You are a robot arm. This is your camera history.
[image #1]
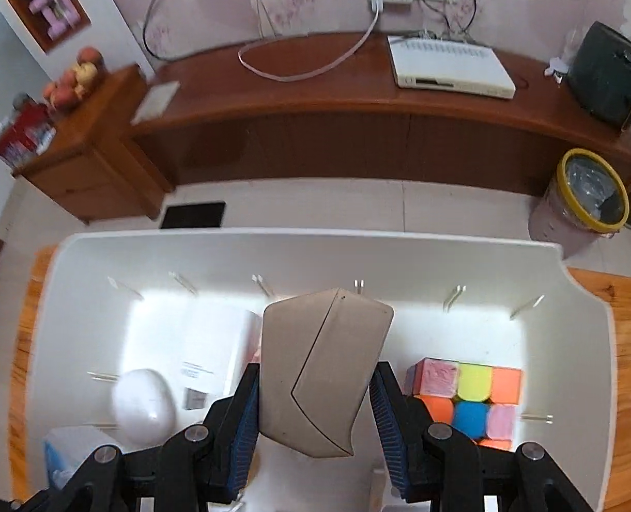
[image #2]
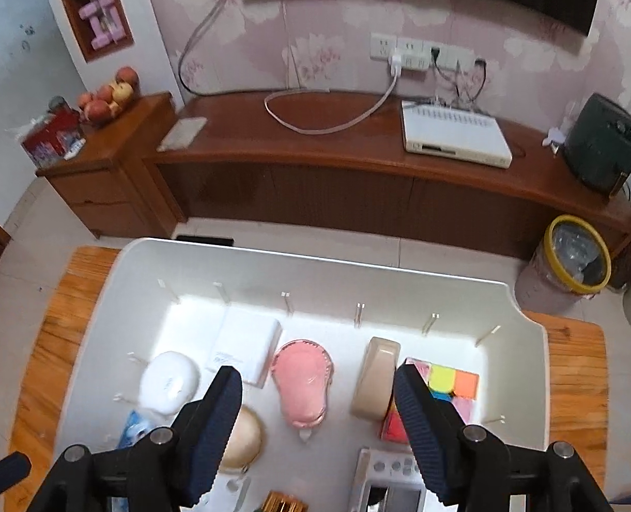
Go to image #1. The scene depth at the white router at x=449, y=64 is 67 centimeters.
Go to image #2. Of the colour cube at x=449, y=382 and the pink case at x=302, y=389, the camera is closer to the colour cube.
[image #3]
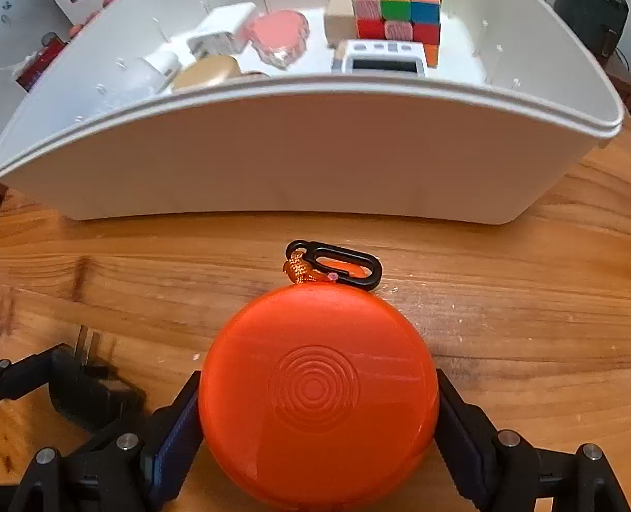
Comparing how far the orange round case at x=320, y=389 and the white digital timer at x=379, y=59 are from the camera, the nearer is the orange round case.
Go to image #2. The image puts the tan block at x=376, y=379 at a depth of 20 centimeters.
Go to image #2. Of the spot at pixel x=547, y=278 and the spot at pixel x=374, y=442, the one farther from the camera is the spot at pixel x=547, y=278.
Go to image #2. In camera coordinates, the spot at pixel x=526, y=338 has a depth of 18 centimeters.
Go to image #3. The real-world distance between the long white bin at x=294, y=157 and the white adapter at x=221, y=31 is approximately 18 centimeters.
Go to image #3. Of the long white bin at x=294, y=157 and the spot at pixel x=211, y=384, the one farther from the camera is the long white bin at x=294, y=157.
